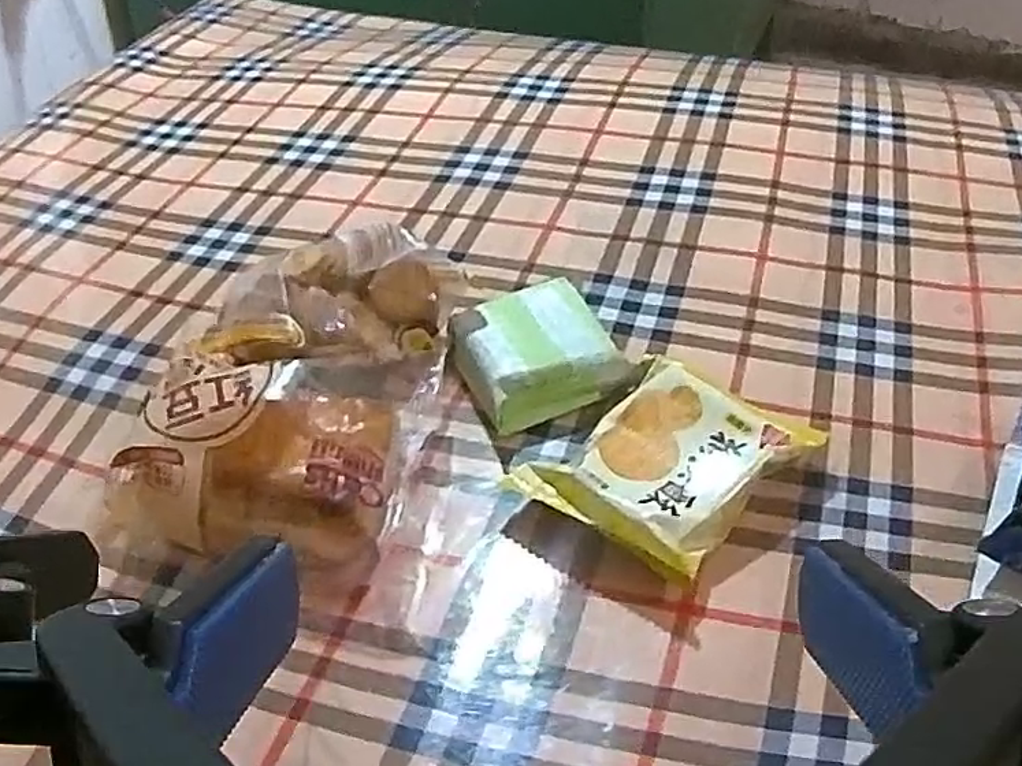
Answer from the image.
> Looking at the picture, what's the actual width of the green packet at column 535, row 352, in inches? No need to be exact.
roughly 2 inches
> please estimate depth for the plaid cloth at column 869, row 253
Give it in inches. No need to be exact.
roughly 17 inches
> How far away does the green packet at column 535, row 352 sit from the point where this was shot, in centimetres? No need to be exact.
roughly 35 centimetres
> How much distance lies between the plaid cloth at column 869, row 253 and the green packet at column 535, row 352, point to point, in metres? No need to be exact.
roughly 0.18 metres
